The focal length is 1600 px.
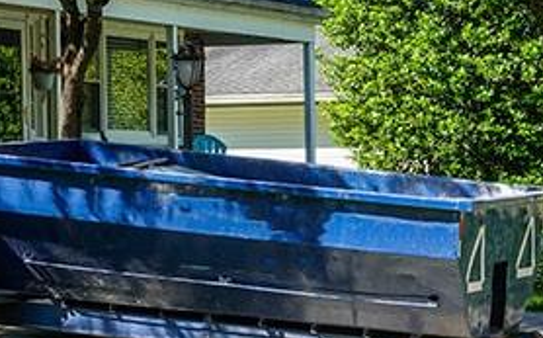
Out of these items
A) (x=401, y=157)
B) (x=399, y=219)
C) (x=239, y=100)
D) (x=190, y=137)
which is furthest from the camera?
(x=239, y=100)

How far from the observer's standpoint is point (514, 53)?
24742 millimetres

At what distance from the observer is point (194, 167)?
11.5 meters

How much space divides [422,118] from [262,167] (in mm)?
13949

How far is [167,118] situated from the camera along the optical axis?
23973 millimetres

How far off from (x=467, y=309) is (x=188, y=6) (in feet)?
39.6

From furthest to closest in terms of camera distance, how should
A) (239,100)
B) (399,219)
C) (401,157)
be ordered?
(239,100), (401,157), (399,219)

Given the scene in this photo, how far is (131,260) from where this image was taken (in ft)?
33.4

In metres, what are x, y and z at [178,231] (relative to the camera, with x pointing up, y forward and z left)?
(-0.39, 10.05, 0.58)

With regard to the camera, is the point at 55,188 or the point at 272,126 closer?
the point at 55,188

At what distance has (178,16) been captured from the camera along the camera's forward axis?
20868 millimetres

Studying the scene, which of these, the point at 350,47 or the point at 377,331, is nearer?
the point at 377,331

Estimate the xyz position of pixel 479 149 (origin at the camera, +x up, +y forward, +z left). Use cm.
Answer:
(30, 2507, -324)

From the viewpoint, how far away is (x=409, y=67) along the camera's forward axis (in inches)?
990

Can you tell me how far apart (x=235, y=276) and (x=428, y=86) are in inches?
607

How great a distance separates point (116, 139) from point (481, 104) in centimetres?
603

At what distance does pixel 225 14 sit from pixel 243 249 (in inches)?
482

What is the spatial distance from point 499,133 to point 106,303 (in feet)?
50.3

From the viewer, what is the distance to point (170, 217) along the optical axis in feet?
33.0

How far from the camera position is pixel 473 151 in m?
25.1

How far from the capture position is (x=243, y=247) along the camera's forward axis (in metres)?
9.93

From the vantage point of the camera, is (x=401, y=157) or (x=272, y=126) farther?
(x=272, y=126)

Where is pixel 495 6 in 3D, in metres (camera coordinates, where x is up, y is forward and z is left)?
(2.51, 24.96, -3.46)
